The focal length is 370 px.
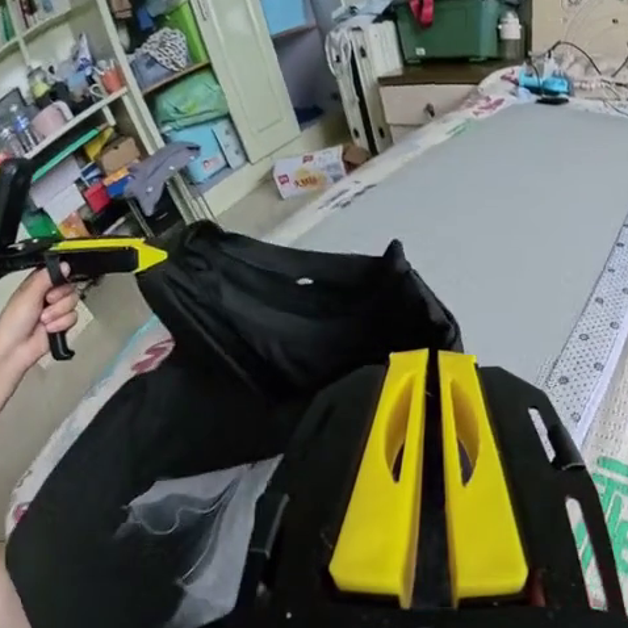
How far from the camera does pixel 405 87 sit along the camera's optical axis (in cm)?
141.7

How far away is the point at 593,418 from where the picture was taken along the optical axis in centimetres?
24.3

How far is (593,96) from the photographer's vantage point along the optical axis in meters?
0.848

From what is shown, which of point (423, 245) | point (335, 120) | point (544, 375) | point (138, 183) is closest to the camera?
point (544, 375)

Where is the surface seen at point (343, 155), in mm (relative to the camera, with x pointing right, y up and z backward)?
(118, 823, -1868)

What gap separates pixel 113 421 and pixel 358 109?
1.825 meters

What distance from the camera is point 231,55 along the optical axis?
1867 millimetres

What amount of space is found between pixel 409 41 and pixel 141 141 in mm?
1407

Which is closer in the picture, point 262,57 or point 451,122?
point 451,122

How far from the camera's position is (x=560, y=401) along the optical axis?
266 millimetres

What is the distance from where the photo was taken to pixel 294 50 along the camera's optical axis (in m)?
2.317

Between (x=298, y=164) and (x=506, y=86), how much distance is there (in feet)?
3.643

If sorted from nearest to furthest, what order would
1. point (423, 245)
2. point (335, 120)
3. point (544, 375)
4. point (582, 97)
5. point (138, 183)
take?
point (544, 375)
point (423, 245)
point (582, 97)
point (138, 183)
point (335, 120)

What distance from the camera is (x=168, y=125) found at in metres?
1.949

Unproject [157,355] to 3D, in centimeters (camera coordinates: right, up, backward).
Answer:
(-24.1, -5.6, -55.1)

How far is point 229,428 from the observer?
36.9 cm

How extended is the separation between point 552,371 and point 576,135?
2.285 ft

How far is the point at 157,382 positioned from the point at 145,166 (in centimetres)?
137.7

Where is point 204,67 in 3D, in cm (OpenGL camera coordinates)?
(-70.0, 136.5, -187.0)

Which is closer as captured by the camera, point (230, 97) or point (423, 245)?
point (423, 245)

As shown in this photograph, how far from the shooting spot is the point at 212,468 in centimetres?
35.4

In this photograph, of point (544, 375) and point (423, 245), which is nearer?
point (544, 375)

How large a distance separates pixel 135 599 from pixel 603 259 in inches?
25.16
